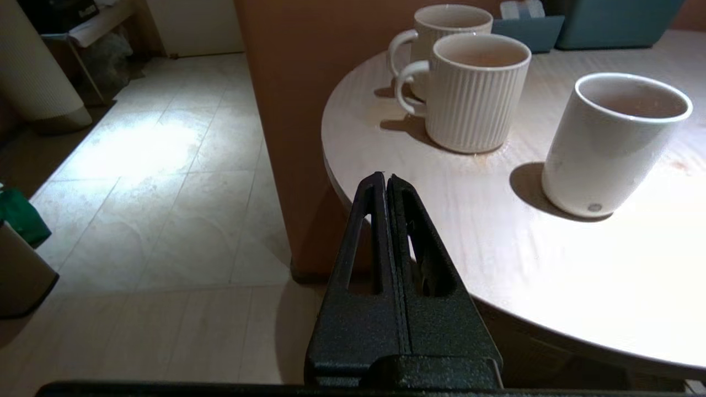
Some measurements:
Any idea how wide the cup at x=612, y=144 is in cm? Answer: around 7.9 centimetres
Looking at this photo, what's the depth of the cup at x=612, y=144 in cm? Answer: around 25.7 centimetres
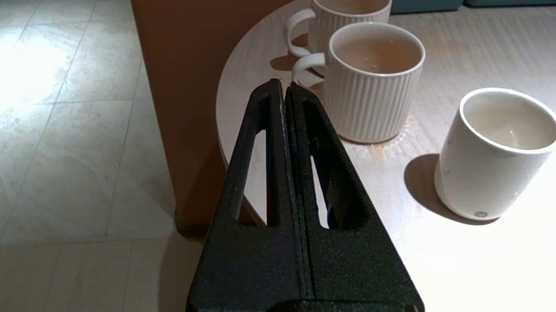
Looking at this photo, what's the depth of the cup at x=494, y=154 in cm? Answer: around 32.7 centimetres
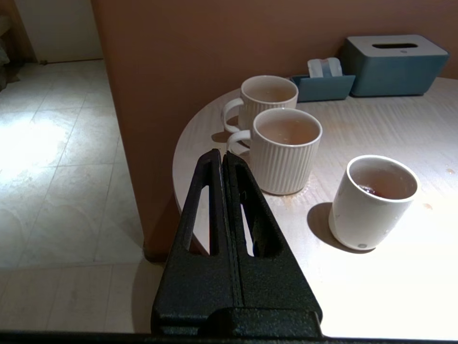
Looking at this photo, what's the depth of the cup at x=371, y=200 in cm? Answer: around 32.6 centimetres
